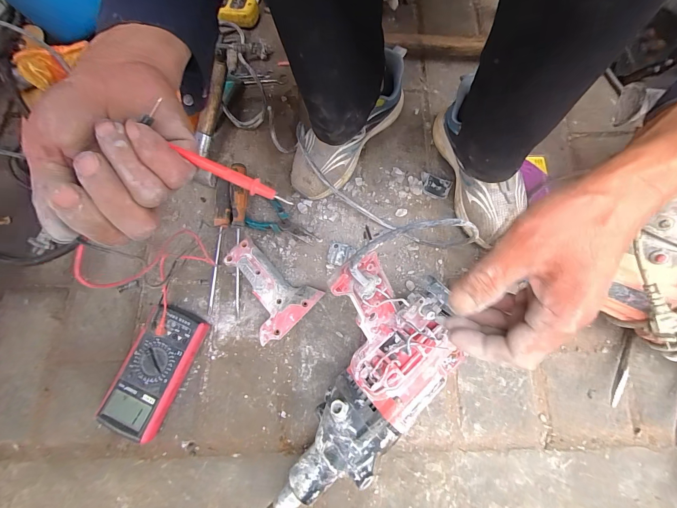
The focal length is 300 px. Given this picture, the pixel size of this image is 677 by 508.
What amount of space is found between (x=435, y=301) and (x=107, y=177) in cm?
29.4

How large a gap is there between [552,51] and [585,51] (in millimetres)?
30

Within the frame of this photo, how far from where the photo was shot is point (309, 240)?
20.12 inches

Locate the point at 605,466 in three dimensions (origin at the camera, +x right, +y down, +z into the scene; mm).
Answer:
(371, 296, 416)

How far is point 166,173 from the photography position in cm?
18.9

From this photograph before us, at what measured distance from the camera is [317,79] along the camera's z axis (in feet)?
1.06

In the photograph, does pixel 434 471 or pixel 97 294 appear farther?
pixel 97 294

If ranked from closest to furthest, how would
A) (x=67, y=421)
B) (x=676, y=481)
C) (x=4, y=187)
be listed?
(x=676, y=481)
(x=67, y=421)
(x=4, y=187)

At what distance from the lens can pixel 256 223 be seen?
0.51m

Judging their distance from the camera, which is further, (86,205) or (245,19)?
(245,19)

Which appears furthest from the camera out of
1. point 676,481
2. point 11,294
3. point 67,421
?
point 11,294

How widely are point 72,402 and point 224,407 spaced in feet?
0.84

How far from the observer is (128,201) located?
0.19 meters

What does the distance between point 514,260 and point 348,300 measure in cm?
32.6

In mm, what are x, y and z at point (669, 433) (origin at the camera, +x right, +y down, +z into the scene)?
(457, 247, 413)

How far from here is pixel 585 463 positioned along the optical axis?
417 millimetres

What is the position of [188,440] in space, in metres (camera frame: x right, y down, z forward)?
(-0.227, 0.281, 0.452)

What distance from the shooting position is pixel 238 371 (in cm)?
46.7

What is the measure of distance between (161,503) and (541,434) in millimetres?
558

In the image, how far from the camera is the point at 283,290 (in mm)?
473

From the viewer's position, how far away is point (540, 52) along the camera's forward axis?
25.6cm

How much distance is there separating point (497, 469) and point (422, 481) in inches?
4.16

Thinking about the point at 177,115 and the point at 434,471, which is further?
the point at 434,471
